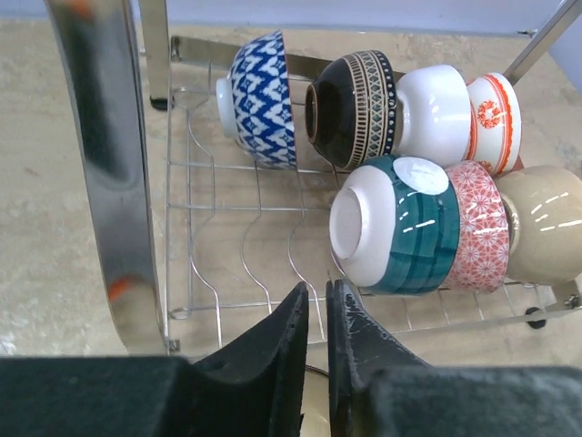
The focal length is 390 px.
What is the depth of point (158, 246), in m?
0.34
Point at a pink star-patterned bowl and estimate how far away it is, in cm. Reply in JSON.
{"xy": [476, 273], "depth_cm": 29.9}
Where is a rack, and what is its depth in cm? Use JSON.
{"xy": [246, 211], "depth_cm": 37.8}
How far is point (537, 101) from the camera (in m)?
0.65
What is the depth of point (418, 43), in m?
0.61
